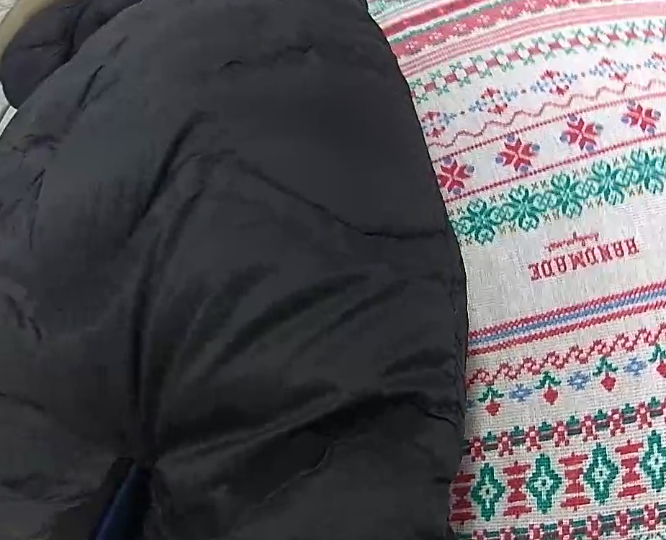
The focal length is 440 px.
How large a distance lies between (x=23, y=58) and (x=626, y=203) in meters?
1.030

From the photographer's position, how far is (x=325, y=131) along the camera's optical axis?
0.110m

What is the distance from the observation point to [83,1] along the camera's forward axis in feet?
2.171

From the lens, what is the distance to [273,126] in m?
0.109

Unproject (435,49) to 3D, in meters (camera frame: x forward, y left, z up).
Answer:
(0.165, -0.045, 0.092)

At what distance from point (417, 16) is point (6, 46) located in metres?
0.997

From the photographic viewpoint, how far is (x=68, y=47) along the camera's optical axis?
27.50 inches

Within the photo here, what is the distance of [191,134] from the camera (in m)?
0.108

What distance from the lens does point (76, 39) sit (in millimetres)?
699

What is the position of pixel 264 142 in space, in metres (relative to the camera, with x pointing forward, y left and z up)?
(0.107, 0.016, 0.032)

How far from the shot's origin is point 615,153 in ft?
0.374

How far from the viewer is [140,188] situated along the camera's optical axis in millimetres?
103

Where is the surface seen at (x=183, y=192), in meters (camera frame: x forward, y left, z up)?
(0.103, 0.036, 0.020)

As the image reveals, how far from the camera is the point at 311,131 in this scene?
0.109 meters
